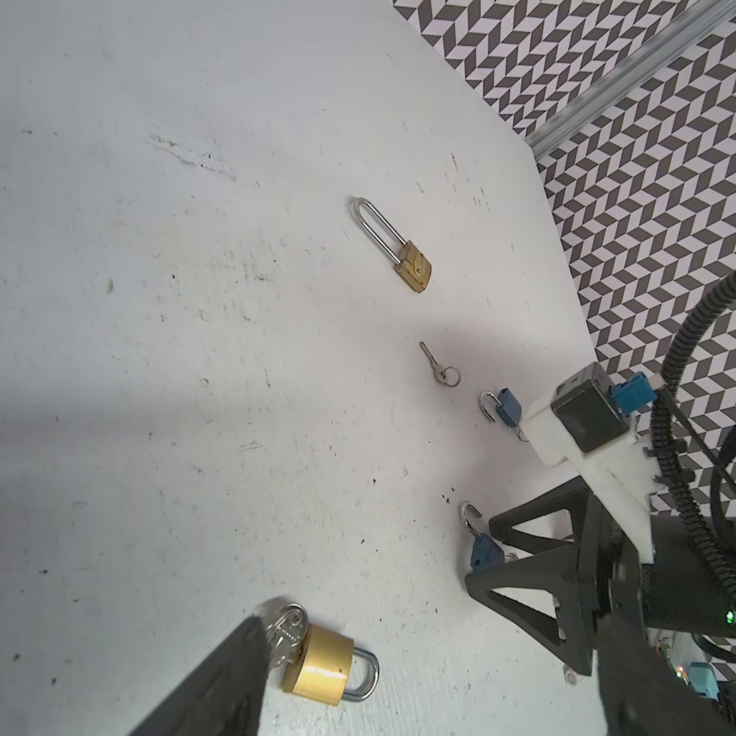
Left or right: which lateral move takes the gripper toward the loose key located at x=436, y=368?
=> right
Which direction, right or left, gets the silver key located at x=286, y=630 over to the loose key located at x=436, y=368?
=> right
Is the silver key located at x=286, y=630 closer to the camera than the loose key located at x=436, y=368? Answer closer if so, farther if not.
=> closer
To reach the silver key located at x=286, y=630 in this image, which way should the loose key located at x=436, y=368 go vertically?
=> down
